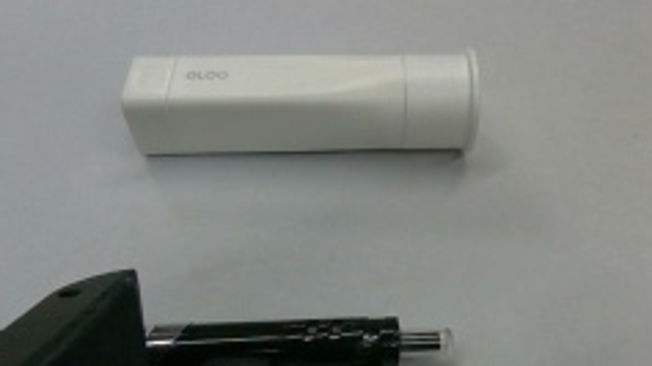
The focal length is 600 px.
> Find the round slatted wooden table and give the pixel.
There isn't a round slatted wooden table in this view.
